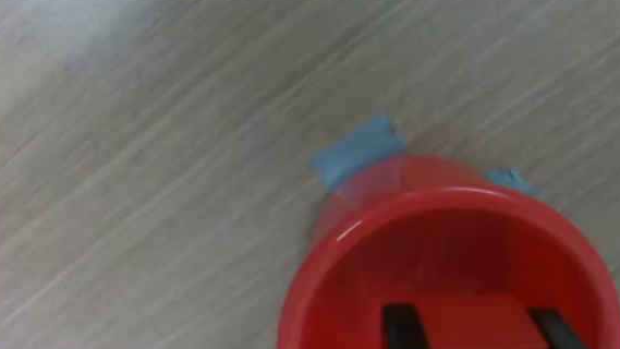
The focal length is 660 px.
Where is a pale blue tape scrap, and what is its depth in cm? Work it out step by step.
Pixel: (374, 142)
Edge pixels: (320, 176), (394, 130)
Apparent span = √((394 − 320)² + (176 − 130)²) = 87 px
True span ≈ 3.3 cm
Depth = focal length × true span / apparent span = 660 × 3.3 / 87 = 25.0 cm
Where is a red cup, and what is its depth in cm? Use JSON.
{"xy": [415, 228], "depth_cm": 24.9}
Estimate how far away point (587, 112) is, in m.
0.250
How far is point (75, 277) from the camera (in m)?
0.253
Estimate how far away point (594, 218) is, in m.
0.257
